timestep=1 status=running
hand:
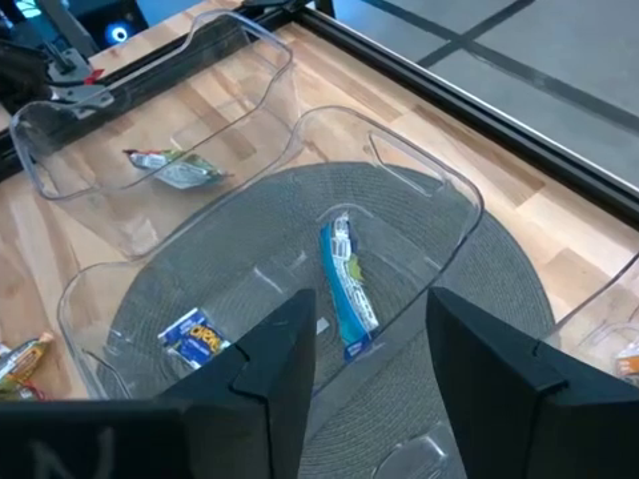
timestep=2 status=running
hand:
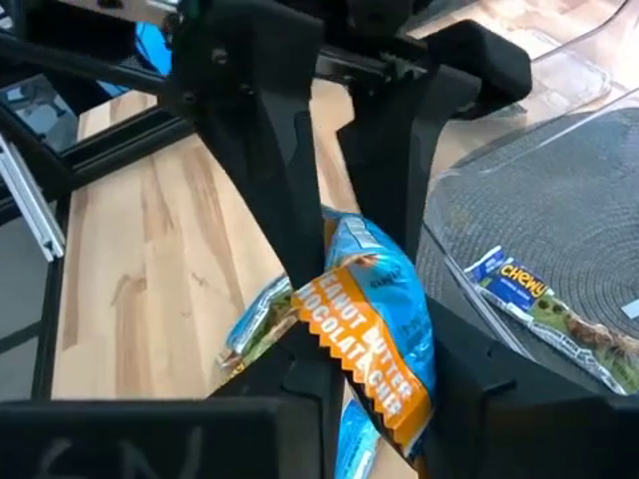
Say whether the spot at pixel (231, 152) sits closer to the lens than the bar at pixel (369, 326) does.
No
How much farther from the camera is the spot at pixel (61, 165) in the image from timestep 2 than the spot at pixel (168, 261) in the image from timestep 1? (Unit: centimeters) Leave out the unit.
11.7
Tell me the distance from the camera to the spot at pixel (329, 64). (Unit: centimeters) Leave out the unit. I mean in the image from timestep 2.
15.6
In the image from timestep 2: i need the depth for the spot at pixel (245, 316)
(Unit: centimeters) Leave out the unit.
34.8
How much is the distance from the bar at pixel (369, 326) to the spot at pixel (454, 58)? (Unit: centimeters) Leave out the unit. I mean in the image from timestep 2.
14.7
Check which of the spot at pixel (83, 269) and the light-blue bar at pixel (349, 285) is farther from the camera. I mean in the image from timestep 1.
spot at pixel (83, 269)
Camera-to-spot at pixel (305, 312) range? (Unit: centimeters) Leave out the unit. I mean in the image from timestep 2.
7.5
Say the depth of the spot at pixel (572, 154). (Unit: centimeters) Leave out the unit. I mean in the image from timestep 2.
36.1
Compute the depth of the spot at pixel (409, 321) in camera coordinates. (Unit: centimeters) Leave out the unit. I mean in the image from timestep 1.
34.5
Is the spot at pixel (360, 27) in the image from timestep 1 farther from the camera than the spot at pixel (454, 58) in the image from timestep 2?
Yes
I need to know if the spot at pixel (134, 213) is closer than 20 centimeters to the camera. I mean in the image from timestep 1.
No
